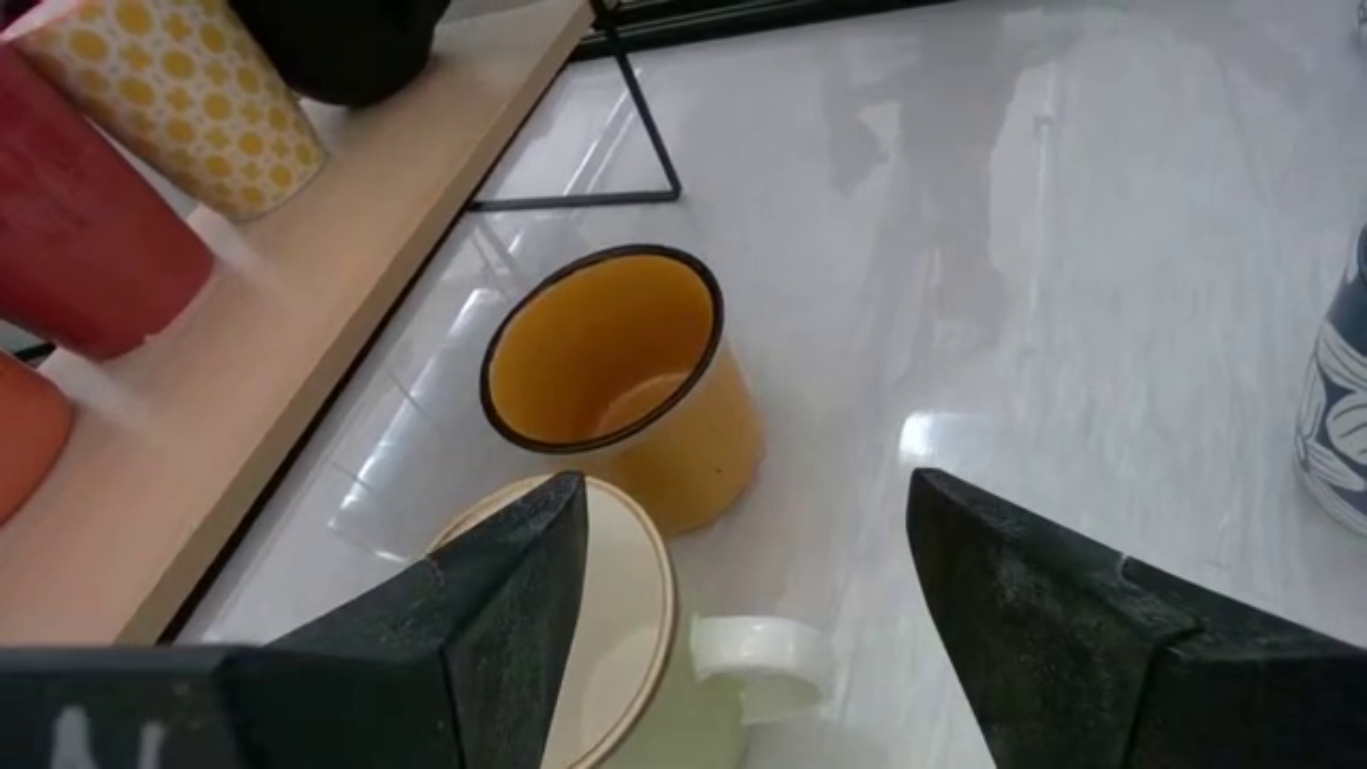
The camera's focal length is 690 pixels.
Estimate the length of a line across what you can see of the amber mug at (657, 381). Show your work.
Real span ≈ 13.2 cm
Edge pixels: (521, 301), (760, 443)
Span in pixels = √((760 − 521)² + (443 − 301)²) = 278 px
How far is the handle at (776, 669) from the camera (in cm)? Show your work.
Real span ≈ 3.9 cm
Edge pixels: (695, 669), (834, 669)
Span in pixels = 834 − 695 = 139 px
Distance from the camera = focal length × real span ÷ span in pixels = 690 × 3.9 ÷ 139 = 19.4 cm
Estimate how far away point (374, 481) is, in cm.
43.5
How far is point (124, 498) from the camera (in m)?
0.253
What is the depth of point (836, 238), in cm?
42.8
